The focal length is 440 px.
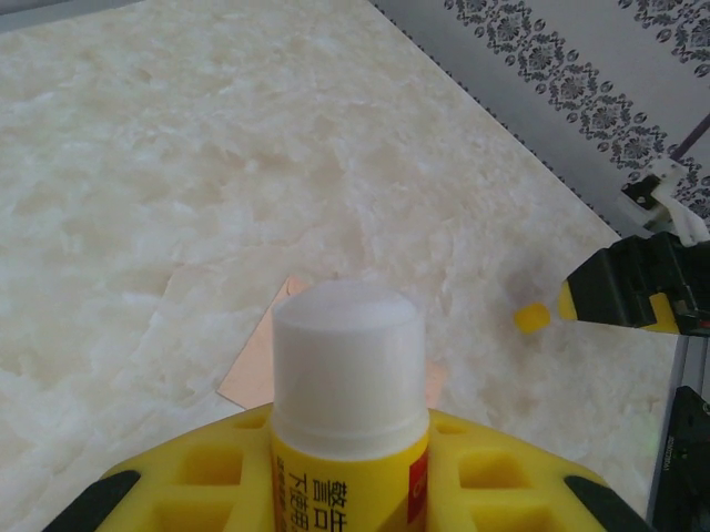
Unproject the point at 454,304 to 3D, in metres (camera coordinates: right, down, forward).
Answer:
(0.104, 0.034, 0.425)

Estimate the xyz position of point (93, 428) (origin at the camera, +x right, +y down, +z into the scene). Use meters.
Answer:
(-0.156, 0.097, 0.265)

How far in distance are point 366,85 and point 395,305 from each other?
51.7 cm

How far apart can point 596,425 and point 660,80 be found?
1.384 ft

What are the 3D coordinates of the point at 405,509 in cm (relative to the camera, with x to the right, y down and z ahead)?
(0.8, 3.5, 6.3)

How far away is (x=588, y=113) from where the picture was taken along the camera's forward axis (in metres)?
0.59

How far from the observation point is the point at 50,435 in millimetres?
255

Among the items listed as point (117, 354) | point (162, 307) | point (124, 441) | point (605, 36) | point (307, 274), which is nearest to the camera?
point (124, 441)

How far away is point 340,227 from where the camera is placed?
412mm

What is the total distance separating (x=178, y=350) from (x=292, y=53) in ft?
1.20

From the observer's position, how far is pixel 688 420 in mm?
469

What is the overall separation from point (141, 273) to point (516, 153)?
1.622 ft

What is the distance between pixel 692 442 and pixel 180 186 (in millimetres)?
559

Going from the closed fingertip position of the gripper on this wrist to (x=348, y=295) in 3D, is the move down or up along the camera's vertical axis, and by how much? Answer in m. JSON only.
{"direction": "up", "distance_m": 0.030}

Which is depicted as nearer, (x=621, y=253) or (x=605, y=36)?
(x=621, y=253)

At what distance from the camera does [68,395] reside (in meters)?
0.27

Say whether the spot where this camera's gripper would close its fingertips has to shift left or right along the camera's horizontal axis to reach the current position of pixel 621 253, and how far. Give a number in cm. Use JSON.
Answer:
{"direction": "right", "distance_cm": 20.4}

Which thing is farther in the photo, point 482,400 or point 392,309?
point 482,400

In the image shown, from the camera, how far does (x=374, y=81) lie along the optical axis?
1.761ft

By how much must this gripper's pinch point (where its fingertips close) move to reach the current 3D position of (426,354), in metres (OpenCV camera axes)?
(0.069, 0.040, 0.292)

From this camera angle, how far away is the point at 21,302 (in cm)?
28.0

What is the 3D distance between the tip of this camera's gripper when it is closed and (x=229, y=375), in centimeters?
23.7

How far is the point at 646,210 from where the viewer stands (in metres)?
0.35

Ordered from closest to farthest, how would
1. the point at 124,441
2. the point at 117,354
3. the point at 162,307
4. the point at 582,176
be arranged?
the point at 124,441 < the point at 117,354 < the point at 162,307 < the point at 582,176

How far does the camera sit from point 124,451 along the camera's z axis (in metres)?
0.27

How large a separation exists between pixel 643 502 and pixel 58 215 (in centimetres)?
56.2

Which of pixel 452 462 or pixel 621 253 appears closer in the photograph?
pixel 452 462
